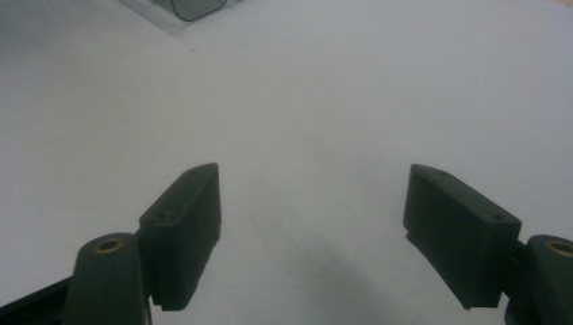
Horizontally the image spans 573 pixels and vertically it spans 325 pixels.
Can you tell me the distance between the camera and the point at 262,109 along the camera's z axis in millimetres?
203

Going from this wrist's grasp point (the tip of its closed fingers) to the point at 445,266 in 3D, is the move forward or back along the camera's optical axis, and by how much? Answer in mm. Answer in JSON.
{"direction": "back", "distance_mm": 31}

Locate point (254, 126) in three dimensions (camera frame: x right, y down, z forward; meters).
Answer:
(-0.021, -0.023, 0.193)

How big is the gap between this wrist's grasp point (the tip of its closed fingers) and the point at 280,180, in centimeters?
5.8

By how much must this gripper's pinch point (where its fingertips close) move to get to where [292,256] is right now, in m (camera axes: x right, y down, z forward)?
(-0.006, 0.040, 0.031)

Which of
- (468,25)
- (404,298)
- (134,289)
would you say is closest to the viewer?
(134,289)

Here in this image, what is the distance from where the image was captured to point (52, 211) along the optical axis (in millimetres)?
158

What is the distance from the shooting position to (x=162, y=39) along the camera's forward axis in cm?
25.5

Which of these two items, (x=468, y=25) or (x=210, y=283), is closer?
(x=210, y=283)

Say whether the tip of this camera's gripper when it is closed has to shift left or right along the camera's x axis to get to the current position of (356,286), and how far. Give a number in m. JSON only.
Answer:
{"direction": "right", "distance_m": 0.024}

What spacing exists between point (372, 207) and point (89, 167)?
16.7 cm

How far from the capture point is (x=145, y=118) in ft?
0.65

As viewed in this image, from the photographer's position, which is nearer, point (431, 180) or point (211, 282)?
point (431, 180)

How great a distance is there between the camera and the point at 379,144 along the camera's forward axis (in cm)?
18.4

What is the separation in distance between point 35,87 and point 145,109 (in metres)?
0.09

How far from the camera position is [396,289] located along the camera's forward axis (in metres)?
0.14

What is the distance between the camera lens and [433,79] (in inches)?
8.66

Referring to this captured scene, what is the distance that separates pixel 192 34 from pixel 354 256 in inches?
8.99

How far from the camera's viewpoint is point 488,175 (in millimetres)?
170

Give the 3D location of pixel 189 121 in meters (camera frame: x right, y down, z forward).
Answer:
(-0.064, -0.027, 0.196)

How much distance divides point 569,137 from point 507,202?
7.5 cm

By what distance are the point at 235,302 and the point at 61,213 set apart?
4.26 inches

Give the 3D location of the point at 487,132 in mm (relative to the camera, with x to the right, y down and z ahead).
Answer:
(131, -20, 189)

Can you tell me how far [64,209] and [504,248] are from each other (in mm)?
194

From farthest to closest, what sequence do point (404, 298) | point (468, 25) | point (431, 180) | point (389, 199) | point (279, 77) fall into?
point (468, 25)
point (279, 77)
point (389, 199)
point (404, 298)
point (431, 180)

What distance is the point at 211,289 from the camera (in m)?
0.14
